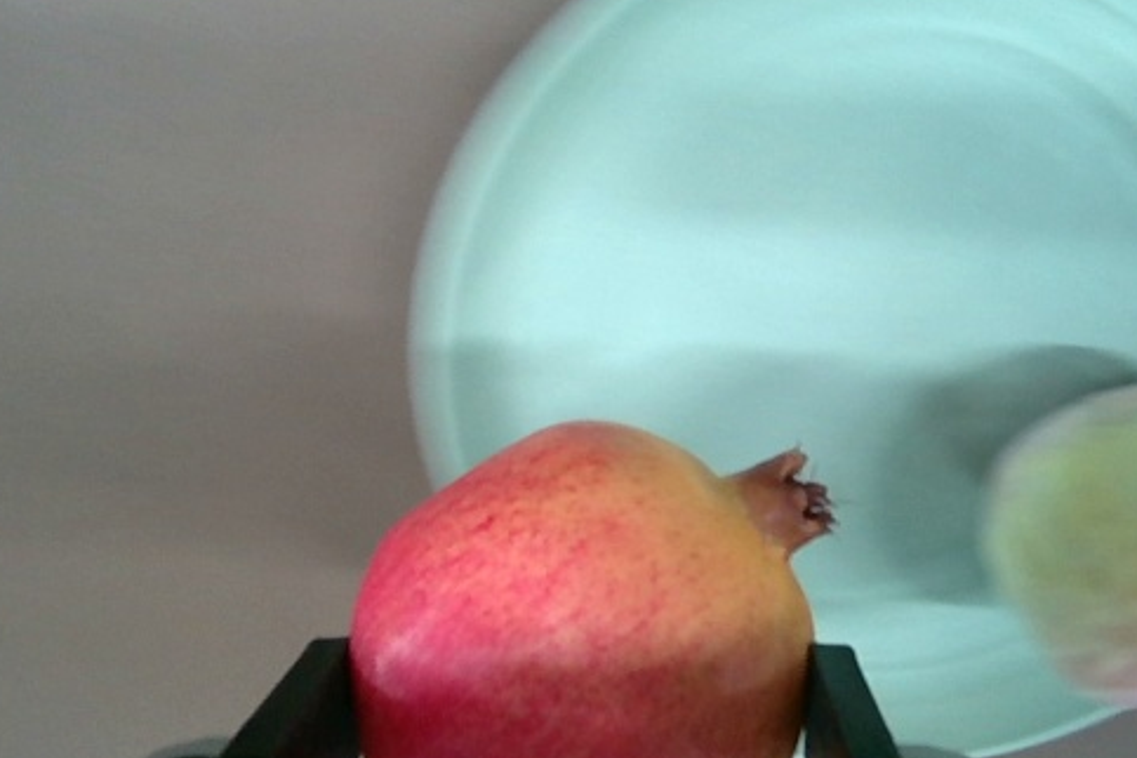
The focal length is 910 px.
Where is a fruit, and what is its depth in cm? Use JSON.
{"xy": [582, 624], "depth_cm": 12.4}
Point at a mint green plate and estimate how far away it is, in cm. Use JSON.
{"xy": [912, 154], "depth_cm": 21.7}
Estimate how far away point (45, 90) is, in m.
0.22
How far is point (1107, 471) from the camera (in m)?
0.20
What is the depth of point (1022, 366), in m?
0.23
